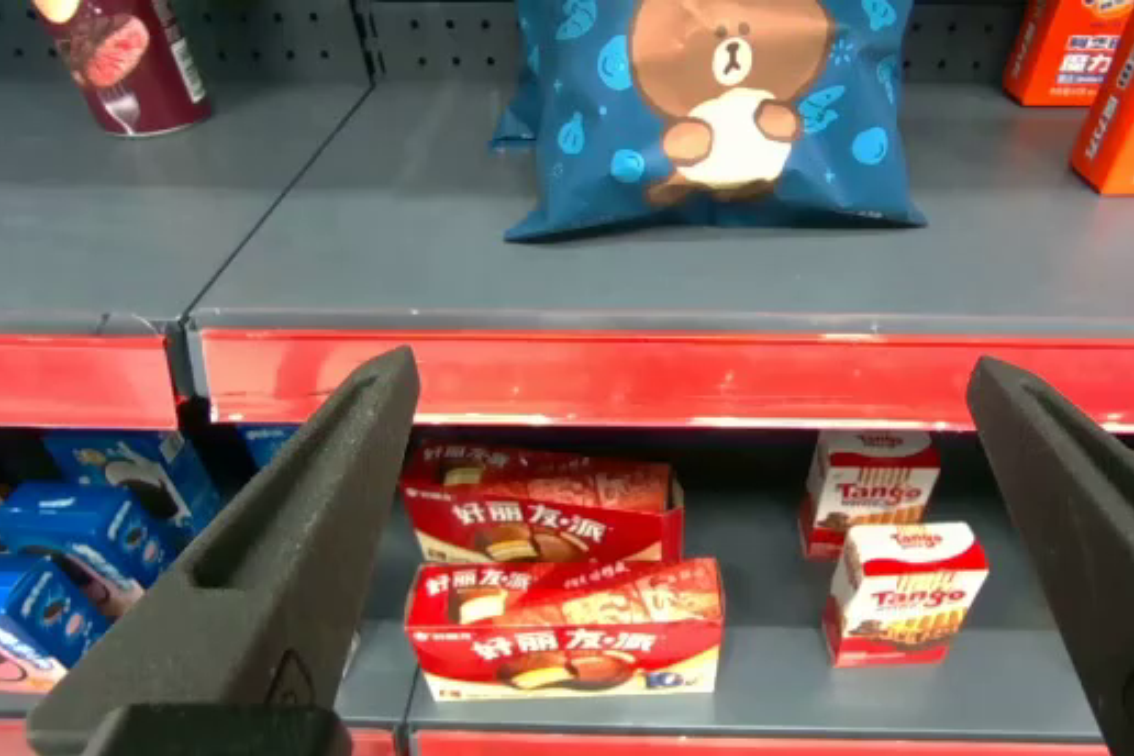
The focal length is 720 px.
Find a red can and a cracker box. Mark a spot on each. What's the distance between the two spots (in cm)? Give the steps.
Red can: at (119, 42), depth ≈ 41.2 cm
Cracker box: at (526, 629), depth ≈ 54.4 cm
Offset in the image plane ≈ 43.6 cm
Depth offset = 54.4 - 41.2 = 13.2 cm
Total distance = √(offset in the image plane² + depth offset²) = √(43.6² + 13.2²) = 45.6 cm
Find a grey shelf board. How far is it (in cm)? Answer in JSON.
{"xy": [1042, 260], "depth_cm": 33.7}
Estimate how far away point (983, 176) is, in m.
0.406
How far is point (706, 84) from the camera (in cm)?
32.6
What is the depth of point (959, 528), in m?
0.572
